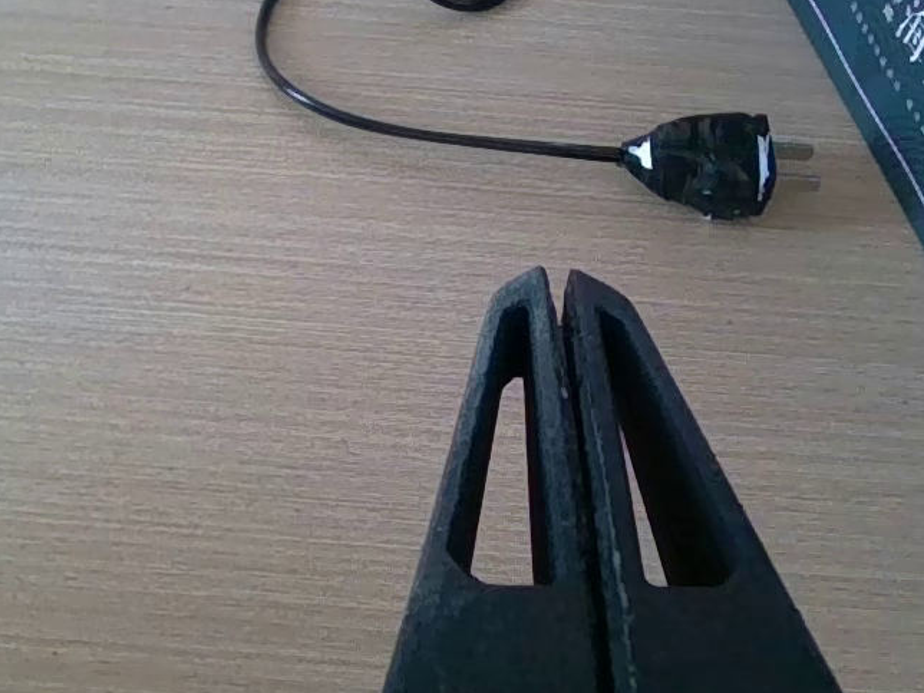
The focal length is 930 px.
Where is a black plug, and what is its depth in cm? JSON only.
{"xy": [702, 159], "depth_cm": 26.5}
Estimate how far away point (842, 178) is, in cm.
29.1
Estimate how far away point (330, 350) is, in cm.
25.2
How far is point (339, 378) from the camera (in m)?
0.248
